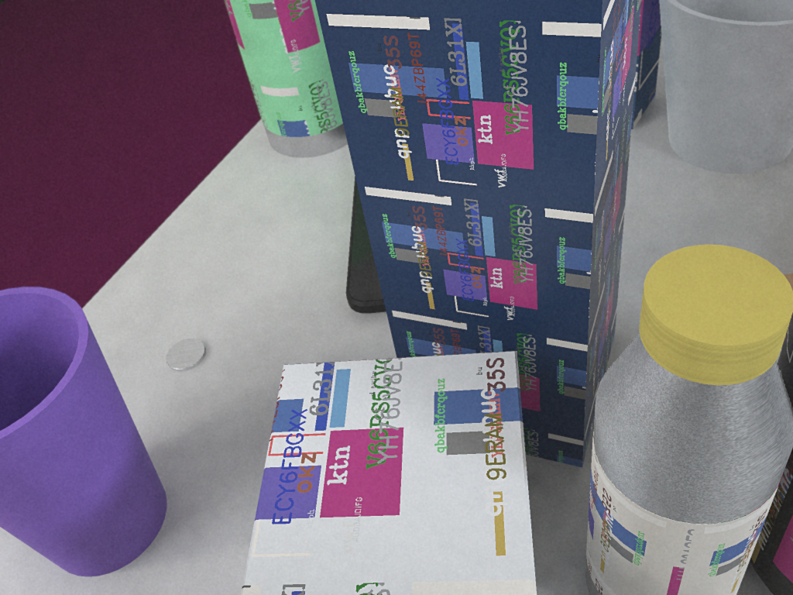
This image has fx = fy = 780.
From the viewpoint of this photo, the cup @ 69,441 is 242 millimetres away.
As the crow flies, the bottle @ 691,428 to the cup @ 69,441 is 182 millimetres.
Looking at the coin @ 186,355 and the bottle @ 691,428, the one further back is the coin.
From where the picture was taken, the spot at pixel 15,156 is about 2049 millimetres away.
